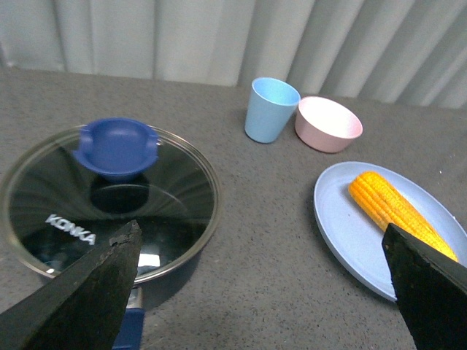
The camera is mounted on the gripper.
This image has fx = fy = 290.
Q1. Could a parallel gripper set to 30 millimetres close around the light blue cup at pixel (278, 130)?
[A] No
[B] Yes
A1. [A] No

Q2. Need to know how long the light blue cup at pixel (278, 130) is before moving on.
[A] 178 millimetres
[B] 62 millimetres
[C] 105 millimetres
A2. [C] 105 millimetres

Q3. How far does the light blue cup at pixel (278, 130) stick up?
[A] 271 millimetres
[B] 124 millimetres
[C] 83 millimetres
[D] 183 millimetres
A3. [C] 83 millimetres

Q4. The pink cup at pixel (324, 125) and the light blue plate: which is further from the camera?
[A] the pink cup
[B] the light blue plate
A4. [A] the pink cup

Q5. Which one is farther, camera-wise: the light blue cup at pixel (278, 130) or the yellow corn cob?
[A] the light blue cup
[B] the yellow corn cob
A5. [A] the light blue cup

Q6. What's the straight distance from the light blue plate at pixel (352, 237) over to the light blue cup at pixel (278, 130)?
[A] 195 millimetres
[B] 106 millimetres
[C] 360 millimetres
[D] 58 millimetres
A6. [A] 195 millimetres

